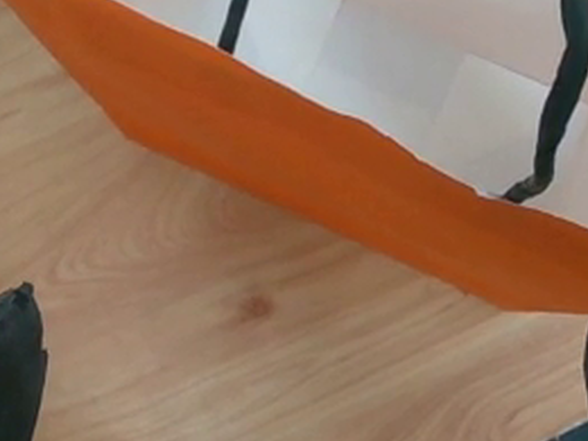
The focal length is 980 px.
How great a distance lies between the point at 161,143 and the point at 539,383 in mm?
213

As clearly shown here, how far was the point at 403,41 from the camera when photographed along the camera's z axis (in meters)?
0.49

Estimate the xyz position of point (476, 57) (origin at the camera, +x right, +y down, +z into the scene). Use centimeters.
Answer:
(9.2, -8.2, 48.8)

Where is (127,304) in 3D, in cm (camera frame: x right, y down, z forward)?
(-7.9, 4.0, 47.1)

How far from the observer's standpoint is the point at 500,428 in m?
0.47

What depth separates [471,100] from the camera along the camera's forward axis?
1.592 feet

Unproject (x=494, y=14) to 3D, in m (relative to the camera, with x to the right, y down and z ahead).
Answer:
(0.091, -0.094, 0.439)

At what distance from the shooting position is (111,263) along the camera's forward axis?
0.47 metres

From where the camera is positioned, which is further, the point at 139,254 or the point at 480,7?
the point at 139,254

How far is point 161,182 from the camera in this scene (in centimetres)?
47.8

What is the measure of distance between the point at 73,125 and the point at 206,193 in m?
0.07

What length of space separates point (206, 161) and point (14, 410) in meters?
0.28

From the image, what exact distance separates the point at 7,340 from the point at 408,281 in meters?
0.35

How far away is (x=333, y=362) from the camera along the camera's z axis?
1.542 ft

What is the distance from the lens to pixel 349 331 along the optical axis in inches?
18.58

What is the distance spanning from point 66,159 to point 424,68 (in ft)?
0.59

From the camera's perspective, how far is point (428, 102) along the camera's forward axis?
1.592 feet

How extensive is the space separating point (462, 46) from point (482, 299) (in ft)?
0.42

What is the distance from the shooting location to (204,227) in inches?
18.73
